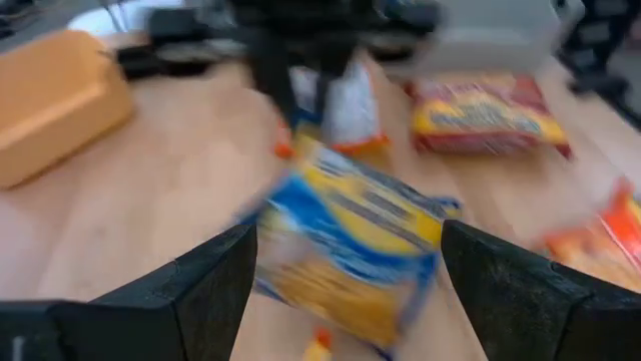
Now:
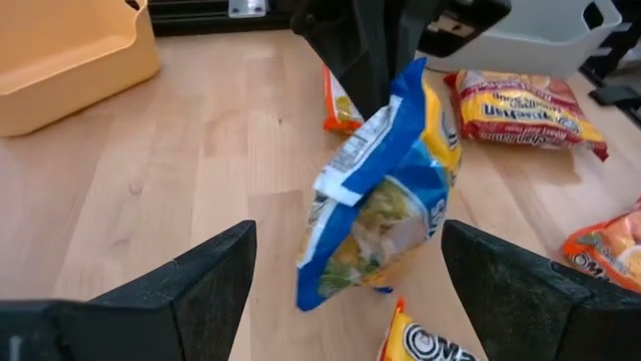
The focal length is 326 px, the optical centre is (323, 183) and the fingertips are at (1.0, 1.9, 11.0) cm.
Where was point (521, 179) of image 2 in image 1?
[483, 187]
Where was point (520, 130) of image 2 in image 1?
[474, 138]
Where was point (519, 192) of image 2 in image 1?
[481, 201]
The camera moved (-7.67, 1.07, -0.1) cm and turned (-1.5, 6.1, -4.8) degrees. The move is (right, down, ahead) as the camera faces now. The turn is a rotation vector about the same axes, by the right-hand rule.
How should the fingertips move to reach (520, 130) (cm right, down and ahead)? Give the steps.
In image 1: (474, 138)
Lens distortion: small
Without the rotation = (474, 138) rotated by (1.5, -6.1, 4.8) degrees = (438, 142)
Parallax in x = 438 - 520 = -82 px
Pixels from centre = 438 - 323 = 115 px
Depth = (focal length × move right - pixels from centre × move ahead) / parallax = (326 × (-7.67) - 115 × (-0.1)) / (-82) = (-2500.42 - (-11.5)) / (-82) = -2488.92 / (-82) = 30.4 cm
Right of the camera ≈ 18.6 cm
Down from the camera ≈ -5.0 cm
From the fingertips = (right, down, depth) - fingertips = (18.6, -5.0, 30.4) - (1.0, 1.9, 11.0) = (17.6, -6.9, 19.4) cm
Would the fingertips close on that exact spot? no
